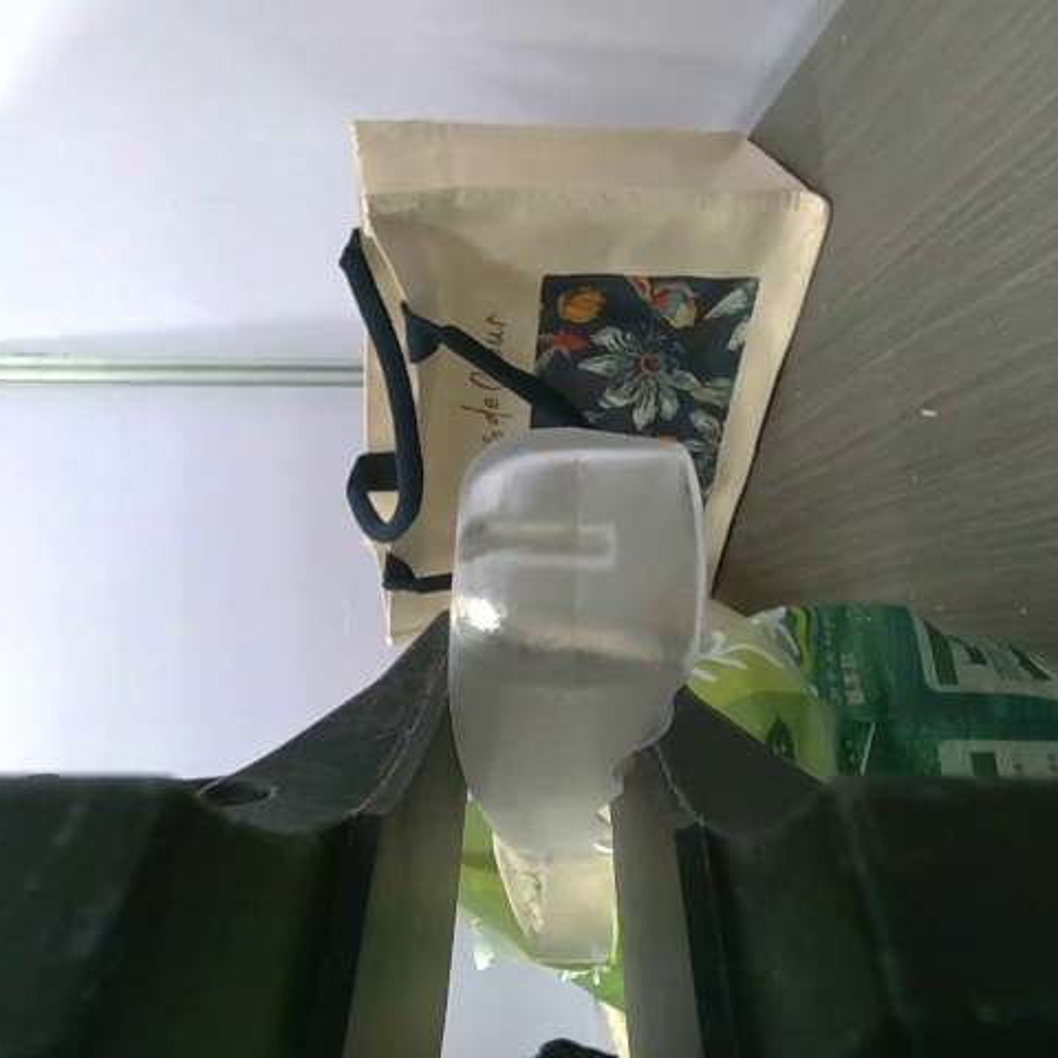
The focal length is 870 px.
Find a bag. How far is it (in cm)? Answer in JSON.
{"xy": [549, 276], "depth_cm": 50.7}
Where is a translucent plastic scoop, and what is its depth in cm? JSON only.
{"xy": [580, 545], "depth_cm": 8.5}
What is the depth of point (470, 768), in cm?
10.8
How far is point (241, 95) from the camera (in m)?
0.586
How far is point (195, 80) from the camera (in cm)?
56.7
